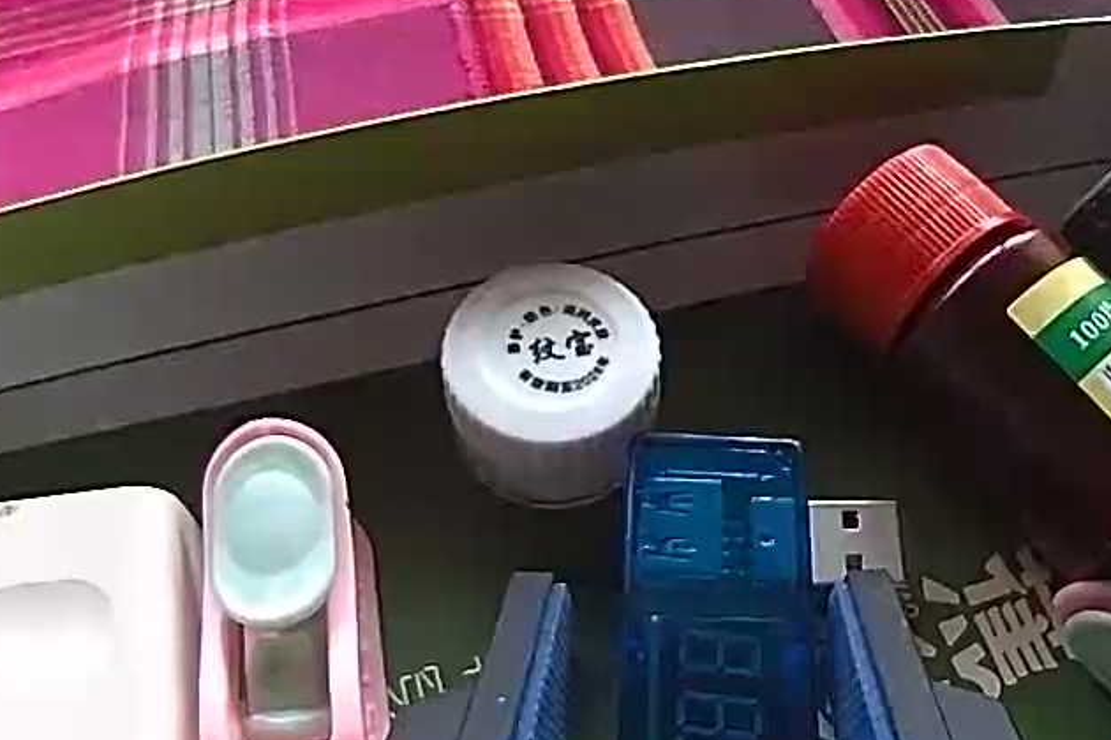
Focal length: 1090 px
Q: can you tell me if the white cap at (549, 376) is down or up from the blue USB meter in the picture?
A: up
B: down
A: A
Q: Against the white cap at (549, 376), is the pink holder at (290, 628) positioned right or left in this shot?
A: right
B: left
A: B
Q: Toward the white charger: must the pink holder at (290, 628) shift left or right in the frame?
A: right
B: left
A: B
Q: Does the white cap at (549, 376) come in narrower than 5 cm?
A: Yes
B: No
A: A
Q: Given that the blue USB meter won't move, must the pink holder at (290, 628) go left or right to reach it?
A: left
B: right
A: B
